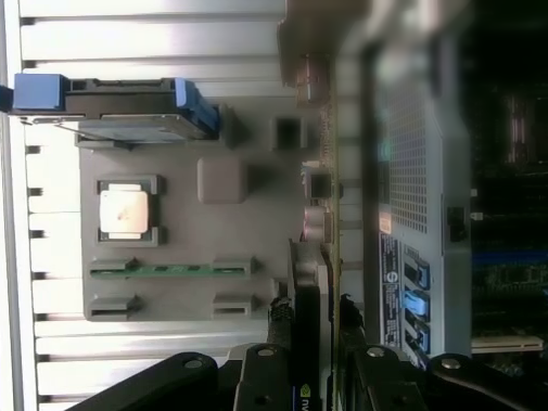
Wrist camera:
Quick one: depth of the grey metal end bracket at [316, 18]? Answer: 12.2 cm.
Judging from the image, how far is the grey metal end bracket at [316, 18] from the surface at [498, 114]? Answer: 32.5 cm.
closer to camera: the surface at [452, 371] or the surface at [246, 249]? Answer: The surface at [452, 371].
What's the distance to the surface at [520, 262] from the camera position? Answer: 38.9 cm.
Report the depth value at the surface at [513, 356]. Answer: 39.2 cm.
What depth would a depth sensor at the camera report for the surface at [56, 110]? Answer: 24.9 cm.
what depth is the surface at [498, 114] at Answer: 38.0 cm.
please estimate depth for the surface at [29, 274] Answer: 41.9 cm.
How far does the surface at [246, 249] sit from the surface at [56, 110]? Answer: 21.1 cm.
